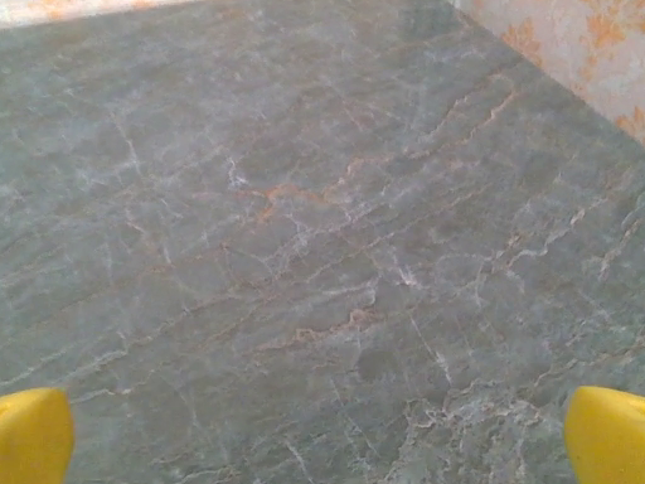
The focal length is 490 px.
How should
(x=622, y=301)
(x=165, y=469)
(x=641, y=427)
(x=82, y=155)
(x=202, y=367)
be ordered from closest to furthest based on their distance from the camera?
(x=641, y=427) < (x=165, y=469) < (x=202, y=367) < (x=622, y=301) < (x=82, y=155)

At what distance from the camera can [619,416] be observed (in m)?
0.080

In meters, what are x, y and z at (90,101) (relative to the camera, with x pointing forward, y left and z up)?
(0.307, 0.148, 0.089)

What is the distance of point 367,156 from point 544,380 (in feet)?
0.468

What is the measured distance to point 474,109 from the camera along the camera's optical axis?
30.2cm

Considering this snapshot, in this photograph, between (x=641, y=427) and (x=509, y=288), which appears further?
(x=509, y=288)

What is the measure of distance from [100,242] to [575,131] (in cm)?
26.5

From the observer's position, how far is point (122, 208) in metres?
0.241

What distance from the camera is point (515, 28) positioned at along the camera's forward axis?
0.410 metres

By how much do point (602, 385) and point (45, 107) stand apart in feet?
1.084

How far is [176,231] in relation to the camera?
0.230m

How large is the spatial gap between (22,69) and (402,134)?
10.52 inches

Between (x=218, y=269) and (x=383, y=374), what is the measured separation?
0.276 feet

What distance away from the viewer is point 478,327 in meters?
0.196

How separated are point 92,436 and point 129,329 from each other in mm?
42

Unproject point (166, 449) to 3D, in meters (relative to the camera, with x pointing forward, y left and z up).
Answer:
(0.164, 0.052, -0.069)

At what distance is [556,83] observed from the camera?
32.3 cm

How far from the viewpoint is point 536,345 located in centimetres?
19.1

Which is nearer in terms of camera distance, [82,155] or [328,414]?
[328,414]

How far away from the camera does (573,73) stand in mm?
365

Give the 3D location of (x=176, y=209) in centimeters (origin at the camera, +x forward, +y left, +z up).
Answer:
(24.0, 7.1, 1.6)

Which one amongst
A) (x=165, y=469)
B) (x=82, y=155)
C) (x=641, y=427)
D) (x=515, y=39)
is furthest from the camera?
(x=515, y=39)

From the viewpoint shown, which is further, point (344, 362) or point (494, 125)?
point (494, 125)
